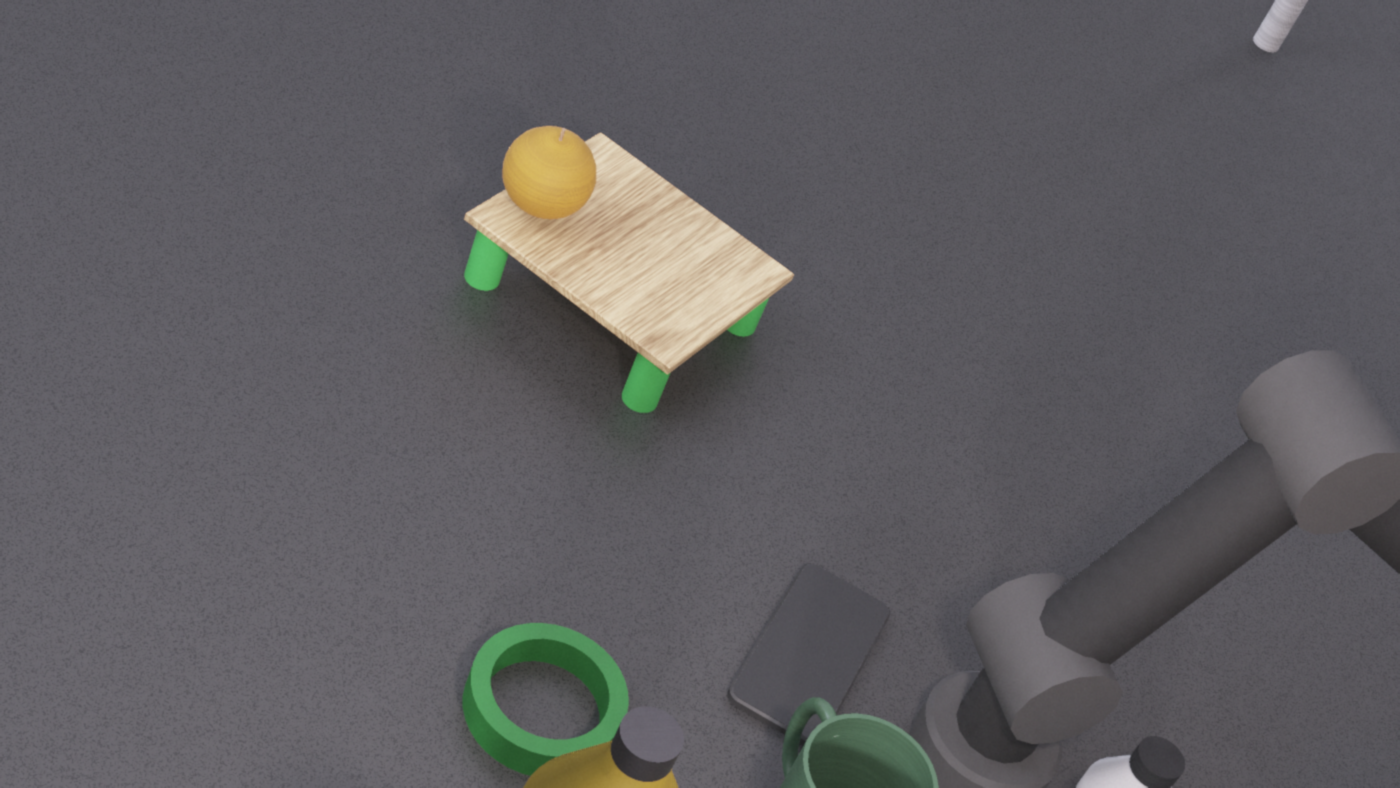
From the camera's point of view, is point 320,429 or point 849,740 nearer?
point 849,740

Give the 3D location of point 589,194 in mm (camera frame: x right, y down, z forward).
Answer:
(-80, -145, 1545)

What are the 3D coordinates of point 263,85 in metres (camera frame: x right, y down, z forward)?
(-0.343, -0.243, 1.668)

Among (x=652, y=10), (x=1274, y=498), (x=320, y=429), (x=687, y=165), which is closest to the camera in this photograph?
(x=1274, y=498)

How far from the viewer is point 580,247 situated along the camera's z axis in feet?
5.097

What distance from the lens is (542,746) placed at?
1284mm

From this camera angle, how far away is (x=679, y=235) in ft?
5.238

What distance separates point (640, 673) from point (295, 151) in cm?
52.1

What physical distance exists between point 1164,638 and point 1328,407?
0.376 m

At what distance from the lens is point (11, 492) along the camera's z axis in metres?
1.327

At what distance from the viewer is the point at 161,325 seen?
146.1cm

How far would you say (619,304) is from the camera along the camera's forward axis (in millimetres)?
1523

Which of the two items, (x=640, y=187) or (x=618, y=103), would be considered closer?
(x=640, y=187)

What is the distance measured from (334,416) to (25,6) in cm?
46.4

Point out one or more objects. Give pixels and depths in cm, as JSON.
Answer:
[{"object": "mug", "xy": [852, 752], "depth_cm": 128.2}]

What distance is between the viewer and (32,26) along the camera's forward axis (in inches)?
64.40

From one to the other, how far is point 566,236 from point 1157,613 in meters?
0.529

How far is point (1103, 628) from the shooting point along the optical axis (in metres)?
1.286
